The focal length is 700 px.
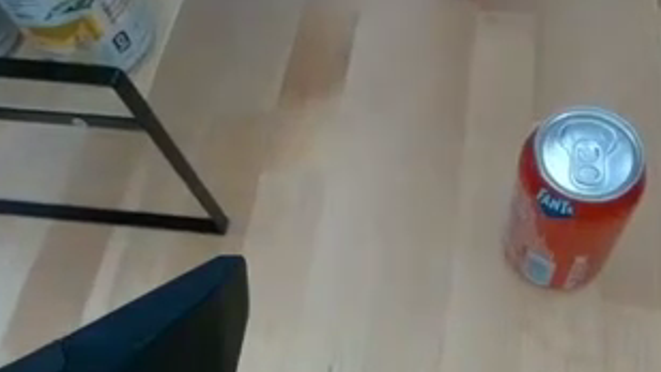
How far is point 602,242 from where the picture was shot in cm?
35.4

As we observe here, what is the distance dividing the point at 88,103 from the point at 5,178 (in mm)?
212

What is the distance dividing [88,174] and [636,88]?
0.402 meters

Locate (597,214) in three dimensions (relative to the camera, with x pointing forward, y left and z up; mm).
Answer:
(327, -131, -14)

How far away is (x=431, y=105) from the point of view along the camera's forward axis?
50.2 cm

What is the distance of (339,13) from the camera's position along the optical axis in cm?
55.4

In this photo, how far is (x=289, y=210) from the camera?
481 mm

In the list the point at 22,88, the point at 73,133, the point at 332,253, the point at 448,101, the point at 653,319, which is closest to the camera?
the point at 22,88

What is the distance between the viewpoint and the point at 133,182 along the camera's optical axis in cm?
50.9

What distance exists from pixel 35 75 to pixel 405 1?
30.9cm

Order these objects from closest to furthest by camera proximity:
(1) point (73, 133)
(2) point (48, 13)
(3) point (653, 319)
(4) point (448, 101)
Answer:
(2) point (48, 13) → (3) point (653, 319) → (4) point (448, 101) → (1) point (73, 133)

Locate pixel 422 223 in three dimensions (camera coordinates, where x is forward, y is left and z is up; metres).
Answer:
(0.460, -0.062, -0.025)

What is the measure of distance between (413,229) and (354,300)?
0.201ft

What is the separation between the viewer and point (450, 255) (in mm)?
447

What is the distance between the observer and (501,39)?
51.9 cm

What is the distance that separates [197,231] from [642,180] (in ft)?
0.951

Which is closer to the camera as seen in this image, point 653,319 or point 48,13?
point 48,13

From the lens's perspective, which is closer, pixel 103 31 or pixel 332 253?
pixel 103 31

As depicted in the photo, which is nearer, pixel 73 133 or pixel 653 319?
pixel 653 319

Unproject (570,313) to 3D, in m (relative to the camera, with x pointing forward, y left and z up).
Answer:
(0.418, -0.149, -0.079)

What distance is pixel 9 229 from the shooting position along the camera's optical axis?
507 millimetres

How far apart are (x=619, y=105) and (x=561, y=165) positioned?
0.180 m

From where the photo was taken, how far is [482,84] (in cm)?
50.3
